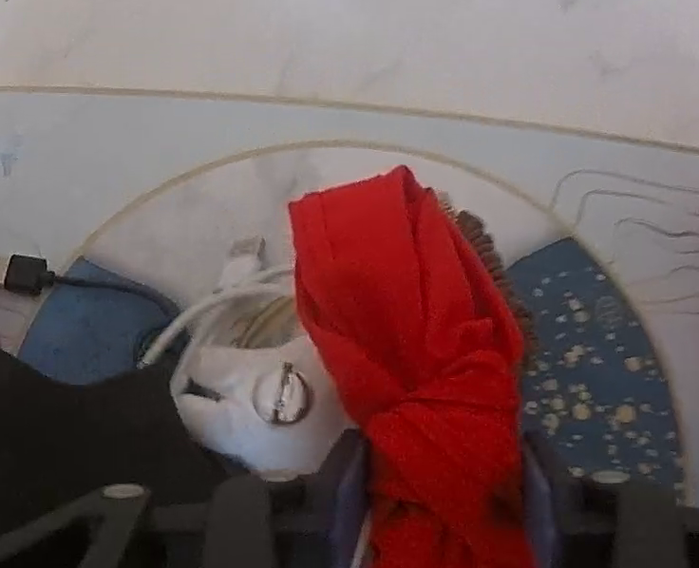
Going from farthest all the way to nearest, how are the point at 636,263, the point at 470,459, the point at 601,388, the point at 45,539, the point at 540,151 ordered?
the point at 540,151 > the point at 636,263 > the point at 601,388 > the point at 470,459 > the point at 45,539

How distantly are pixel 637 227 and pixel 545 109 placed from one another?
0.07m

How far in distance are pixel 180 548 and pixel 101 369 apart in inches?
6.66

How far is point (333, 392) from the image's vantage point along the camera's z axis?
0.15 metres

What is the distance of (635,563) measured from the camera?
7.2 centimetres

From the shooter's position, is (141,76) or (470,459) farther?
(141,76)

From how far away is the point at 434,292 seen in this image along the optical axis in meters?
0.15

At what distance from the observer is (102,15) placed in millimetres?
333

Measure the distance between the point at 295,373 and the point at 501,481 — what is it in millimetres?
52

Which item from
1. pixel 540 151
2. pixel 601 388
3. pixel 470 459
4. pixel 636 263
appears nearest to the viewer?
pixel 470 459

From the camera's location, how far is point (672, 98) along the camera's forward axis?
31.5cm

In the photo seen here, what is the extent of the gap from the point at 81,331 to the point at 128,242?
4.1 cm

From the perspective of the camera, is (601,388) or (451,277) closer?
(451,277)

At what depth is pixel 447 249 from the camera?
0.15 metres

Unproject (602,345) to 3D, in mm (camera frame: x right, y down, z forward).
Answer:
(95, 23, 255)

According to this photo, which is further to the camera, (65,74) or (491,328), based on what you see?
(65,74)

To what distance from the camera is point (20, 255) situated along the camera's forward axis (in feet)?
0.89

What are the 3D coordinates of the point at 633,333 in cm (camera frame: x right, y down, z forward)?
(10.9, 2.0, 25.8)

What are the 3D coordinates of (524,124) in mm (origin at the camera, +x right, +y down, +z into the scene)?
(77, -71, 303)

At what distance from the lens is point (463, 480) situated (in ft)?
0.43

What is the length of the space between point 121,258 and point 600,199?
0.652ft

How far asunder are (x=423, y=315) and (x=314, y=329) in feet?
0.07

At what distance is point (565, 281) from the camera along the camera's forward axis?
0.27m
